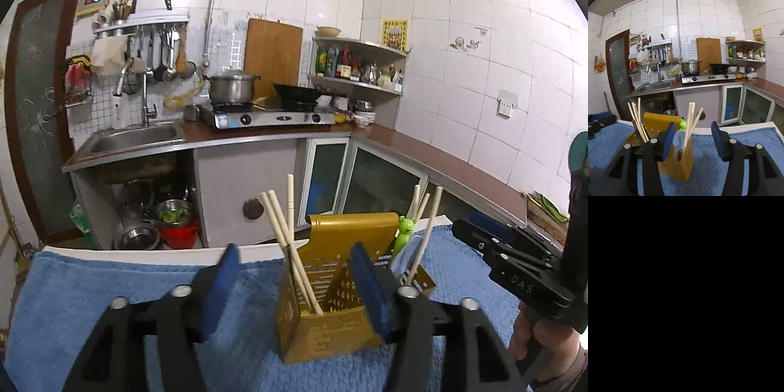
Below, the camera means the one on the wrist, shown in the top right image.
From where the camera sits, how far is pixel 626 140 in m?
0.18

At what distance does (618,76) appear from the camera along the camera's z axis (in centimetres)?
144.1

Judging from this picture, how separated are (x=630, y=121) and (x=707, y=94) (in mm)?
1819

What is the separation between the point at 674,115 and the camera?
4.245ft

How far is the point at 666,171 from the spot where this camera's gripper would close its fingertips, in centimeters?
17.0

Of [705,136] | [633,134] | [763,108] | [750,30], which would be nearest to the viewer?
[633,134]

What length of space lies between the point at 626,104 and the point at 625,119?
434 millimetres

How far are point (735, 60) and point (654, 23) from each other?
1.62m

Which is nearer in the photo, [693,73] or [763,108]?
[763,108]

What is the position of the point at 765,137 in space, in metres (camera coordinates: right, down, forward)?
(0.323, 0.162, 0.248)

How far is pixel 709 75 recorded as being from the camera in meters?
1.07

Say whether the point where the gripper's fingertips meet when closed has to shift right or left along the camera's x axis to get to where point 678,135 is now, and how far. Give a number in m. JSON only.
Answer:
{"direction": "left", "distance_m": 0.026}

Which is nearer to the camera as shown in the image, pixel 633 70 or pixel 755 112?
pixel 755 112

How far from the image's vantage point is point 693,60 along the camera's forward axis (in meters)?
1.12

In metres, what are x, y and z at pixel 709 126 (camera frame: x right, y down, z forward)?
(0.344, 0.433, 1.330)

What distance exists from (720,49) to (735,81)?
0.72 metres

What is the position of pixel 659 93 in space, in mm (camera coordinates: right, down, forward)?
(-320, -51, 1100)

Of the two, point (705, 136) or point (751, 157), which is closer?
point (751, 157)

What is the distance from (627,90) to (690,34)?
5.026 ft

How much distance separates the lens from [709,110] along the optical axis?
4.006ft

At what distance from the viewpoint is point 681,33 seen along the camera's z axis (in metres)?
1.27

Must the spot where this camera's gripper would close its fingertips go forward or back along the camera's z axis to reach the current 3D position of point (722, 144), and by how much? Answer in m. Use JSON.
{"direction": "back", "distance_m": 0.056}

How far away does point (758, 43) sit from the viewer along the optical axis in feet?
3.07

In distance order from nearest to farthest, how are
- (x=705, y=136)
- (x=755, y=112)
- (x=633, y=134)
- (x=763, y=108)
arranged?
(x=633, y=134), (x=705, y=136), (x=763, y=108), (x=755, y=112)

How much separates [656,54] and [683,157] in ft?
4.98

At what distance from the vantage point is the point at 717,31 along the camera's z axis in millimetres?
1282

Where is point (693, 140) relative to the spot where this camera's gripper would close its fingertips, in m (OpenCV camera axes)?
(0.015, 0.121, 0.195)
